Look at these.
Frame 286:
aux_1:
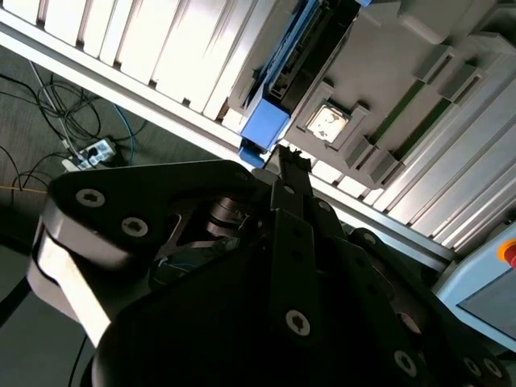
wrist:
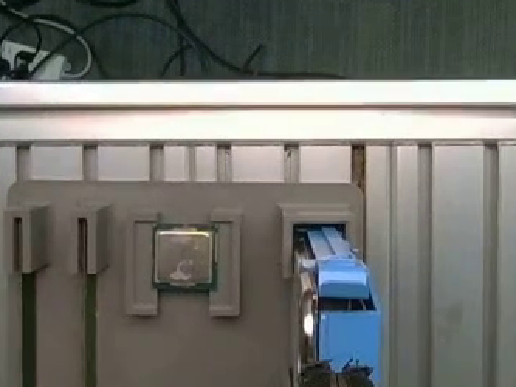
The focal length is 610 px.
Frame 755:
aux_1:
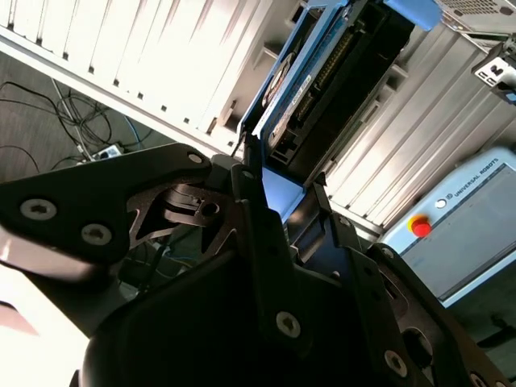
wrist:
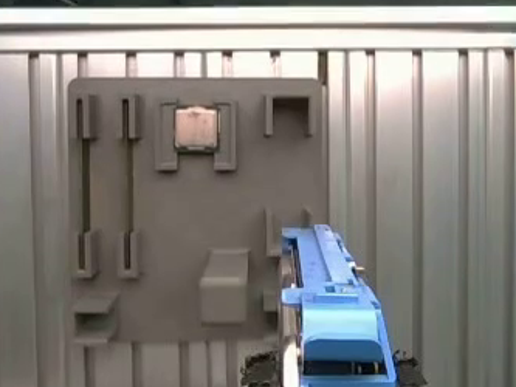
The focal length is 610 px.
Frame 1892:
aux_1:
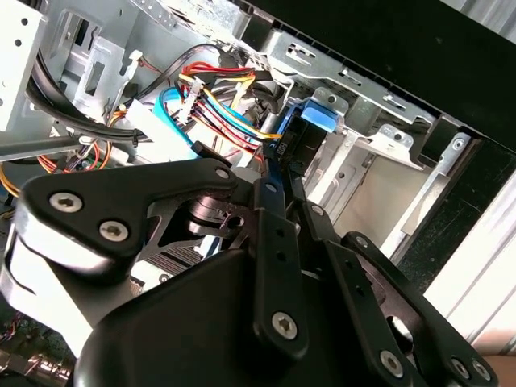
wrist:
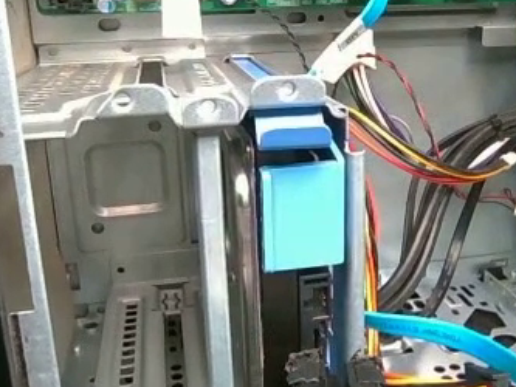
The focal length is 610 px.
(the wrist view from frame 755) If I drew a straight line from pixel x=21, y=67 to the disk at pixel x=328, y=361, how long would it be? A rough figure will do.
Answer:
About 45 centimetres.
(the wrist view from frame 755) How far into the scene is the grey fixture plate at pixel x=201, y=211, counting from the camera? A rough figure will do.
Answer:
About 51 centimetres from the camera.
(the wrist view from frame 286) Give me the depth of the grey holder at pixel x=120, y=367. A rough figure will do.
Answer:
37 centimetres from the camera.
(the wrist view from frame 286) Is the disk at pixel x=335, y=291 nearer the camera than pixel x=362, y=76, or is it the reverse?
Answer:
The disk at pixel x=335, y=291, it seems.
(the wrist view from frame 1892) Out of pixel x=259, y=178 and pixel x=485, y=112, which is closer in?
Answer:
Pixel x=259, y=178 is closer.
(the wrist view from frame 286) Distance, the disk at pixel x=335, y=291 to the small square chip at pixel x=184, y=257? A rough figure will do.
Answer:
Best guess: 16 centimetres.
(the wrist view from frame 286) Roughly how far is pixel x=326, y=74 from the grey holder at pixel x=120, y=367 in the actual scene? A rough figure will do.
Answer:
Just about 90 centimetres.
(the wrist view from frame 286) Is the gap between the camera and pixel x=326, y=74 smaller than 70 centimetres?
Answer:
No
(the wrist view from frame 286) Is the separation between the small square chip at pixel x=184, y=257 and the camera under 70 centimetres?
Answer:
Yes
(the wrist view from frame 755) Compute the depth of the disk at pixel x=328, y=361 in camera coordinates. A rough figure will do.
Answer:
Somewhere near 14 centimetres.
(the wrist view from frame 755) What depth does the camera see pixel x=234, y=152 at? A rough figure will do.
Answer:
That's 49 centimetres.
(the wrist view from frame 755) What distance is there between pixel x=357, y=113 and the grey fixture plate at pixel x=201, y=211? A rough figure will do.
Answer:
Around 15 centimetres, point to point.
